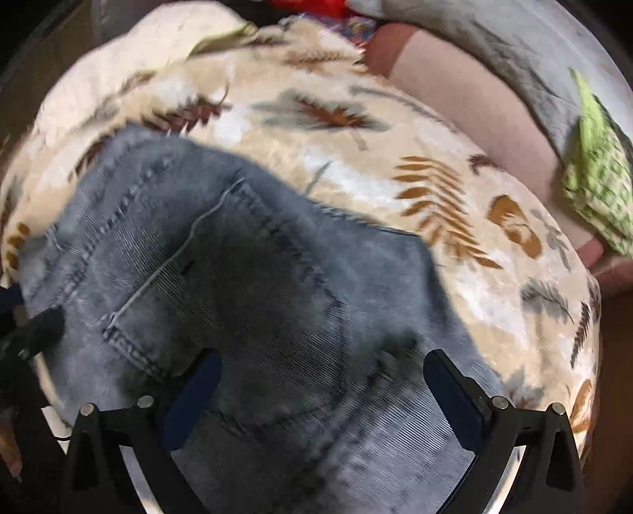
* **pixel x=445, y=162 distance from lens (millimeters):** 267
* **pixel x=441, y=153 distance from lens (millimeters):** 274
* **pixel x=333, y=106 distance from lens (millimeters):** 252
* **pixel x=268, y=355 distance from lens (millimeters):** 117
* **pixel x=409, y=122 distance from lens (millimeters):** 287
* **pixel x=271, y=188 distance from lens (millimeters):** 132
